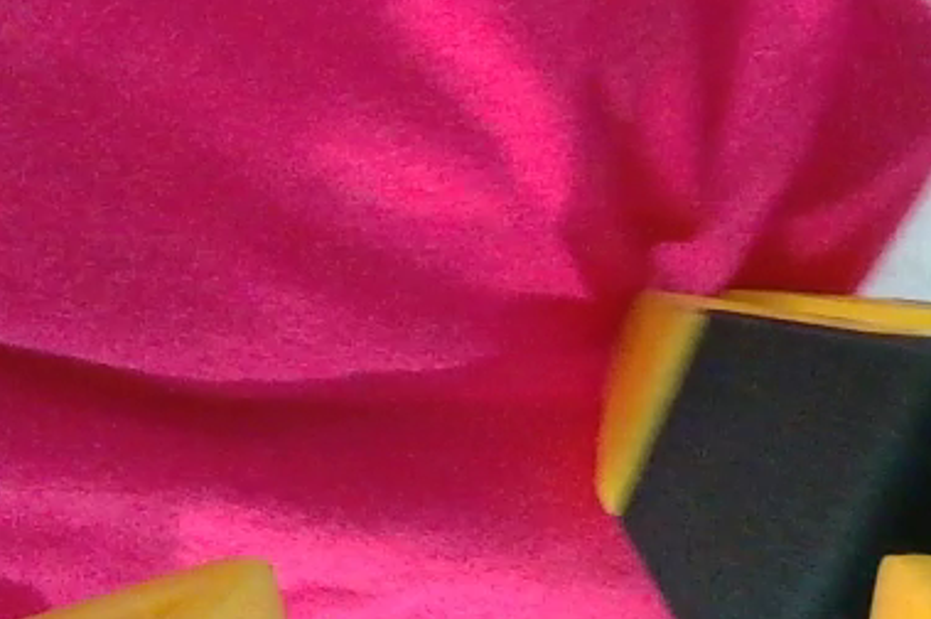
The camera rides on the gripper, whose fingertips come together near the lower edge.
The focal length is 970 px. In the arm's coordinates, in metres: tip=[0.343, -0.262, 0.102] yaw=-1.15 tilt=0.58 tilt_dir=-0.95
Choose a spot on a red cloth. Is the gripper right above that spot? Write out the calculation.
Red cloth: at (296, 25)
Spot straight below the gripper: (349, 367)
Offset right in the picture: about -0.002 m
Offset up in the picture: about 0.049 m
Picture right, in the arm's axes = (cos(yaw), sin(yaw)) = (cos(-1.15), sin(-1.15)) = (0.408, -0.913)
Picture up, in the arm's axes = (-sin(yaw), cos(yaw)) = (0.913, 0.408)
Move = offset right * picture right + offset up * picture up = -0.002 * (0.408, -0.913) + 0.049 * (0.913, 0.408) = (0.044, 0.022) m
Goal = tip + move = (0.343, -0.262) + (0.044, 0.022) = (0.387, -0.240) m
Distance to move = sqrt(0.044^2 + 0.022^2) = 0.049 m
Lined up (within 0.02 m)? 0.049 >= 0.02, so no
